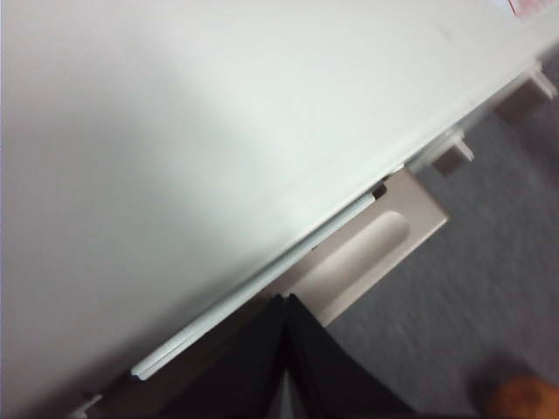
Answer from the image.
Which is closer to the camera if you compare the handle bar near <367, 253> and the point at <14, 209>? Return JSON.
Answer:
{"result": "point at <14, 209>"}
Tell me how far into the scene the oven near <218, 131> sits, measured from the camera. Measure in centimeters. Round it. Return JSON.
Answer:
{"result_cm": 12}
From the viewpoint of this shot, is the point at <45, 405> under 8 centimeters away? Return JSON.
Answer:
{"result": false}
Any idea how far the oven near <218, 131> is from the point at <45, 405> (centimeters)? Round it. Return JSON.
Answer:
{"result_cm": 9}
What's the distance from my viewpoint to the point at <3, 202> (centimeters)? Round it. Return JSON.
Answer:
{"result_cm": 11}
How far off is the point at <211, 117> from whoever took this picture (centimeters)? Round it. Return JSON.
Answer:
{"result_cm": 12}
